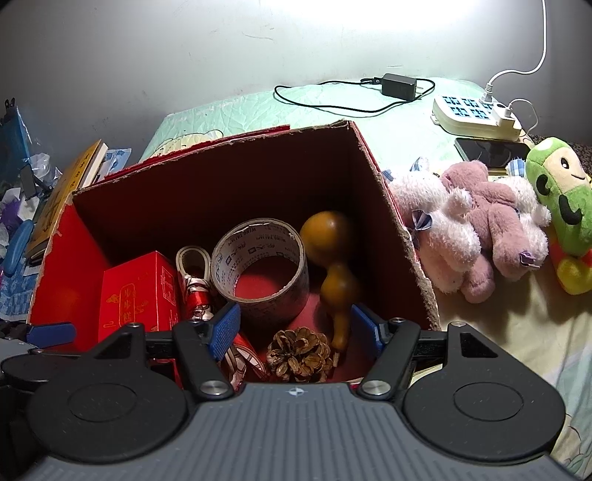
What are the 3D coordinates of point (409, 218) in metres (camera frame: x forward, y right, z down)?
(0.245, 0.105, -0.021)

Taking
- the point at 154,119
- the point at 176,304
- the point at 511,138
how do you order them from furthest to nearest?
the point at 154,119 → the point at 511,138 → the point at 176,304

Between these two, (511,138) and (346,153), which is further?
(511,138)

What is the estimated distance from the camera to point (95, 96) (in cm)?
46.6

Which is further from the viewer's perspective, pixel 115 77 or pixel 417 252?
pixel 115 77

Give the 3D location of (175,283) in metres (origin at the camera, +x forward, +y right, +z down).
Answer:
(0.273, -0.131, 0.046)

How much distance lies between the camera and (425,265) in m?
0.25

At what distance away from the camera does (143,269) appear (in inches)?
9.93

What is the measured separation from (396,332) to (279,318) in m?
0.16

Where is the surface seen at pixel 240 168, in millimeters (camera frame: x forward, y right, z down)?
(234, -50, -63)

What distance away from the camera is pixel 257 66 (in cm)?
49.2

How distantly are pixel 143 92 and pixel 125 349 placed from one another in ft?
2.09

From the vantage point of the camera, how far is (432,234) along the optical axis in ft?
0.75

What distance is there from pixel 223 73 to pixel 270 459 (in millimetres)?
622

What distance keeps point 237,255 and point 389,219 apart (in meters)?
0.16

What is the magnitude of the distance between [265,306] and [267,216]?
10.4 cm

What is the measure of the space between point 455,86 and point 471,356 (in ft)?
2.10

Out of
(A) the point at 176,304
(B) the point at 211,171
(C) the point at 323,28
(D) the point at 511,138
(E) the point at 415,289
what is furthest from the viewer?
(C) the point at 323,28

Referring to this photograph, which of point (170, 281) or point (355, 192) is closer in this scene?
point (355, 192)

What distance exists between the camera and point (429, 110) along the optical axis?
435 mm

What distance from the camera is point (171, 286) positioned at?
262 mm

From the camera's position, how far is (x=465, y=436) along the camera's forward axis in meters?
0.04

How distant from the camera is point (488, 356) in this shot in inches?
2.50
